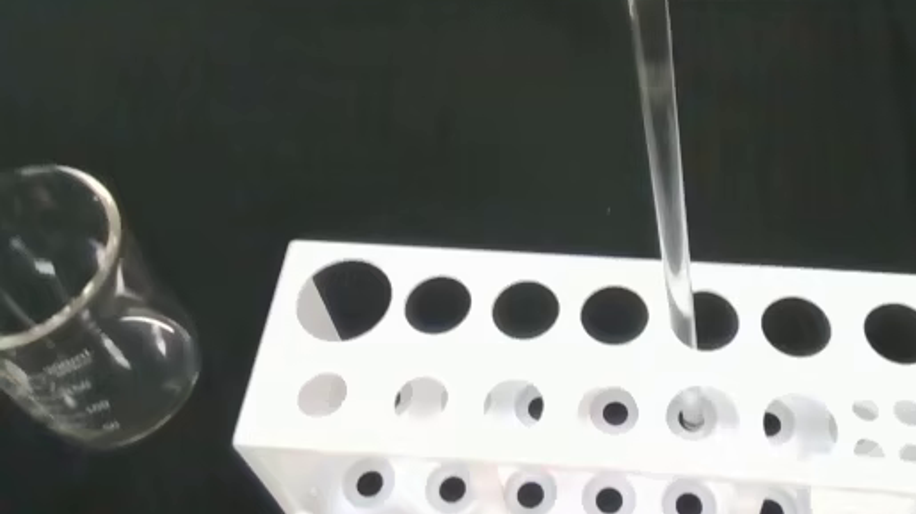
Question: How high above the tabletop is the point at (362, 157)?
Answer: Roughly 0.000 m

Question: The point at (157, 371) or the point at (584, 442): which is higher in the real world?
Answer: The point at (584, 442)

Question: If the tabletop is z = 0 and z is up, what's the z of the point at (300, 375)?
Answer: Roughly 0.086 m

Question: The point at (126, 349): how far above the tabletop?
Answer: Roughly 0.051 m

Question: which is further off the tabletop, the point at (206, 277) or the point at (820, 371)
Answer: The point at (820, 371)

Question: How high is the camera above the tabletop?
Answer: Roughly 0.400 m

